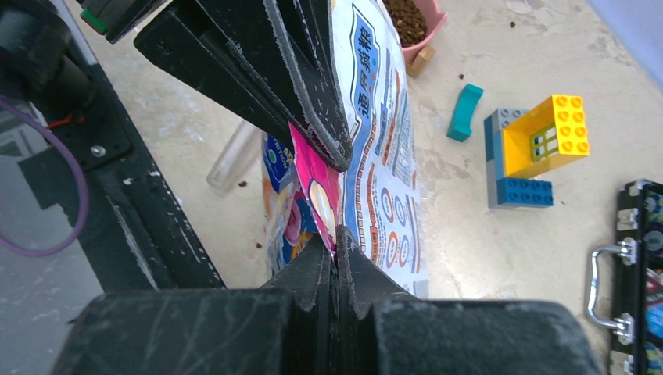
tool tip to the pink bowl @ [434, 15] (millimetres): 418
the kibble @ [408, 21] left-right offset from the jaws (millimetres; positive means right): +98
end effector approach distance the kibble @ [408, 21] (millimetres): 394
